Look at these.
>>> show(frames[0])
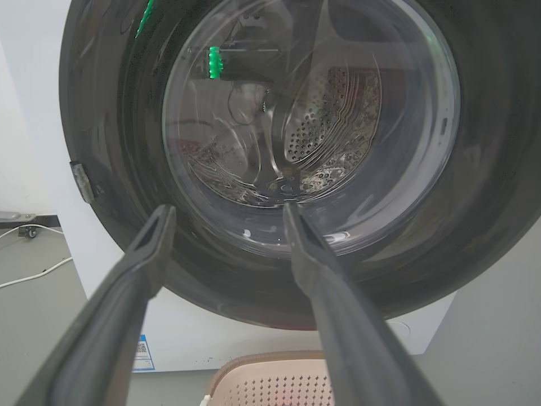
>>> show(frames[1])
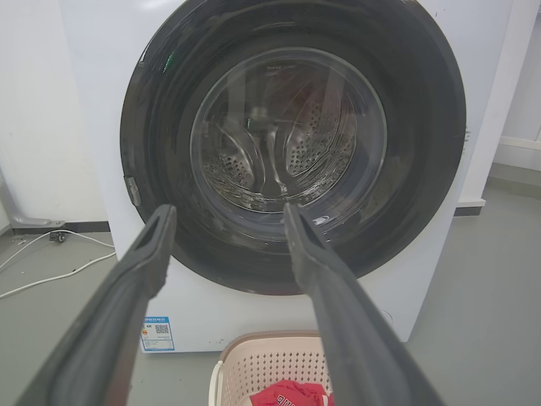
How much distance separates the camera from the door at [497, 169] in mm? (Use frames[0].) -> ~334mm.
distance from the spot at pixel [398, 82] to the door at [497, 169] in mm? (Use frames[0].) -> ~147mm.
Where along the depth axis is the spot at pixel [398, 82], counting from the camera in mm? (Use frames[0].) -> ~342mm.
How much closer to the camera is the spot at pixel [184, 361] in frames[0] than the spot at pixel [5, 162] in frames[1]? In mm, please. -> 419mm.
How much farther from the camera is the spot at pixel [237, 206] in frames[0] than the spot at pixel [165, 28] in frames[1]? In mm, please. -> 91mm.
